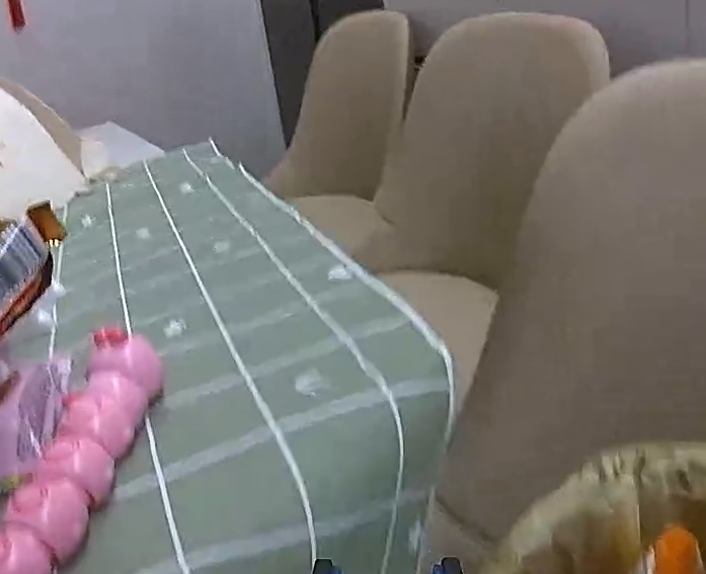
What's nearer the camera in this picture, the point at (72, 363) or the point at (86, 147)? Answer in a sentence. That's the point at (72, 363).
distance camera the point at (428, 348)
I need it in inches. Answer in a sentence. It's 11.1 in away.
Next, the distance between the point at (582, 390) and the point at (546, 411). I need it in inches. Tell me briefly. Around 1.4 in, point to point.
